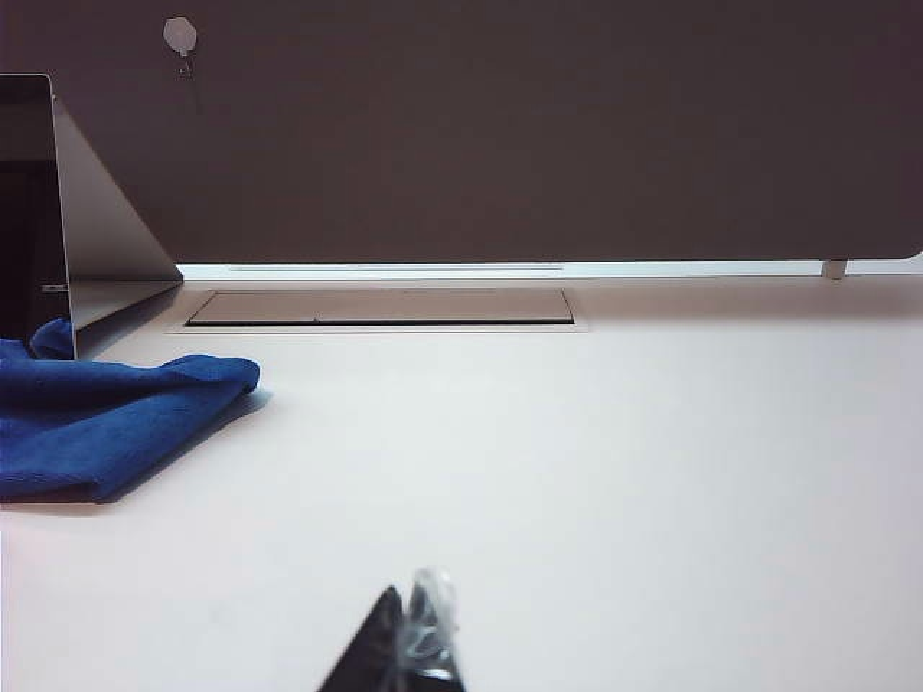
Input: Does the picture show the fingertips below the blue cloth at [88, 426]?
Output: yes
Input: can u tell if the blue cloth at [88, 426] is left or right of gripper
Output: left
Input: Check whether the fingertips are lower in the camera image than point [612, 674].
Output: no
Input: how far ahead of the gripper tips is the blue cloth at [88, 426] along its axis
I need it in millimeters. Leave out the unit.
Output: 263
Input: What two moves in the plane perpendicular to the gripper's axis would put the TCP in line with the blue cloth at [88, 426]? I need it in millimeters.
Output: left: 239, down: 182
